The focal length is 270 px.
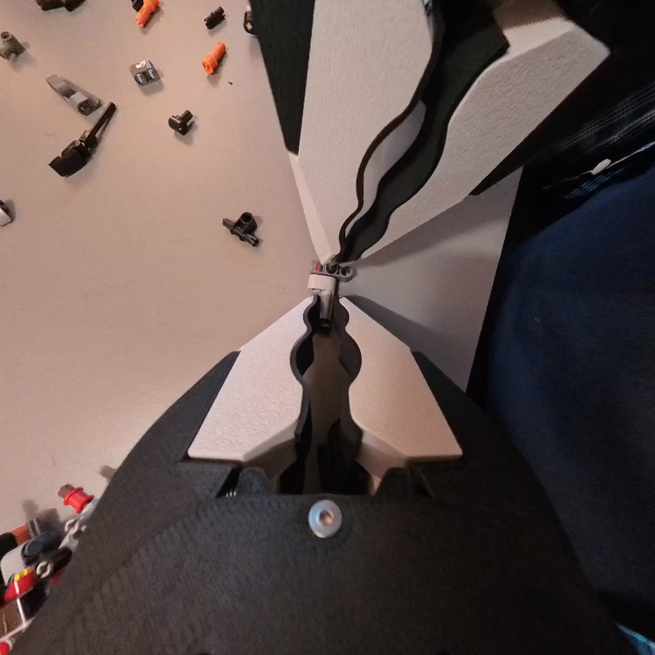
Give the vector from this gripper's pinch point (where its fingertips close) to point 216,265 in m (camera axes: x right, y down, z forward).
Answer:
(-0.064, -0.020, 0.006)

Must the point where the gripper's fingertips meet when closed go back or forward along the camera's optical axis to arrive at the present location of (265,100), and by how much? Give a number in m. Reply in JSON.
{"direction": "forward", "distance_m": 0.032}

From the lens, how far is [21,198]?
0.535ft

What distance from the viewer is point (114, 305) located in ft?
0.49

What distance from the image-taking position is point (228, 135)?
17.7cm

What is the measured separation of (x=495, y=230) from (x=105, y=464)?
24.7 cm

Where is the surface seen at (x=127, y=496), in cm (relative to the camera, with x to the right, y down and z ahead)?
(-4.1, 3.4, 5.6)

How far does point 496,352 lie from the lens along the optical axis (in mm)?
150

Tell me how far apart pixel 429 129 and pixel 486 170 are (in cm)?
2.1

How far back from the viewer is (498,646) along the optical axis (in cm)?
3.7

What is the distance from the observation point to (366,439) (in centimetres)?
6.8

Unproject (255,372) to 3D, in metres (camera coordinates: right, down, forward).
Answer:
(-0.023, 0.014, 0.086)

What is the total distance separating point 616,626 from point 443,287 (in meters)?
0.14

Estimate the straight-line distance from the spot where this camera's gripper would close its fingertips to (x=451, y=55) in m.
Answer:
0.10

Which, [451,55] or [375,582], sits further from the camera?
[451,55]

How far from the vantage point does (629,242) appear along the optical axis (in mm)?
121

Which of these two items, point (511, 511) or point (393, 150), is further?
point (393, 150)

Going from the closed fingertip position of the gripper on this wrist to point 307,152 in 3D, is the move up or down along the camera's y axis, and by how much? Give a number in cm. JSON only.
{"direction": "up", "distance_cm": 3.3}

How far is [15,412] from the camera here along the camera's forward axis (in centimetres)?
13.8

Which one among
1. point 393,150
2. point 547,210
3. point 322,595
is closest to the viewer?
point 322,595

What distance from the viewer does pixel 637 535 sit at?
9.1cm

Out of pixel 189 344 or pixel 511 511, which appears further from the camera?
pixel 189 344

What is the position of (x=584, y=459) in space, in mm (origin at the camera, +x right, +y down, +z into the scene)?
(100, 51, 106)

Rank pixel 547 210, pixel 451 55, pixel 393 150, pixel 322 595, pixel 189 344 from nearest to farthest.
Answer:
1. pixel 322 595
2. pixel 451 55
3. pixel 189 344
4. pixel 393 150
5. pixel 547 210

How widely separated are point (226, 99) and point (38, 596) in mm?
263

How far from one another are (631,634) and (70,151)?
1.066 ft

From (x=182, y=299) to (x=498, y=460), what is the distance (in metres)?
0.16
